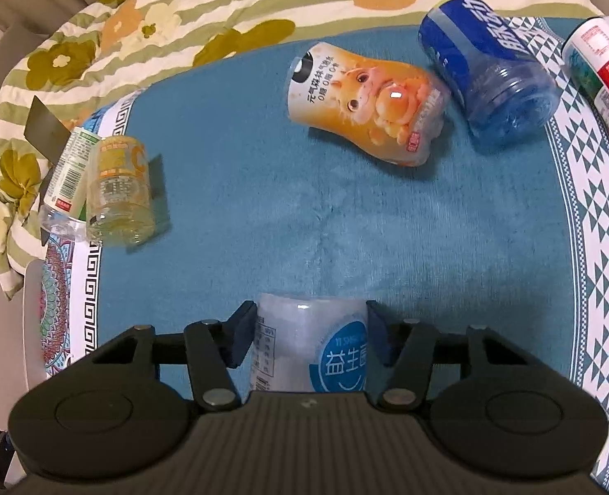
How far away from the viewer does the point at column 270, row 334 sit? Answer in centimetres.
About 12 cm
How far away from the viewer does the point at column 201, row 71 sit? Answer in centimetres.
About 26 cm
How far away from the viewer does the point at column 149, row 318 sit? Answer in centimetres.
About 23 cm
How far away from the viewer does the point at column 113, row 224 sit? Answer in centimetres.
About 20 cm
